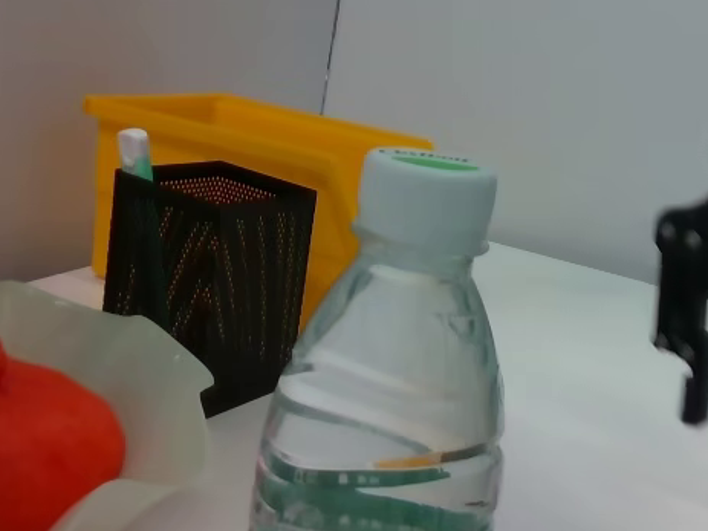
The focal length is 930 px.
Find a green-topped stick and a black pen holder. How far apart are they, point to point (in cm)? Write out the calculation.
Green-topped stick: pixel (136, 149), depth ≈ 45.1 cm
Black pen holder: pixel (210, 268), depth ≈ 43.1 cm
Difference in the image plane ≈ 6.9 cm
Depth difference = 45.1 - 43.1 = 2.0 cm
Distance = sqrt(difference in the image plane^2 + depth difference^2) = sqrt(6.9^2 + 2.0^2) = 7.2 cm
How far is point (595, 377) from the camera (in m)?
0.592
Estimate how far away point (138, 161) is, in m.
0.456
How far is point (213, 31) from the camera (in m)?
0.759
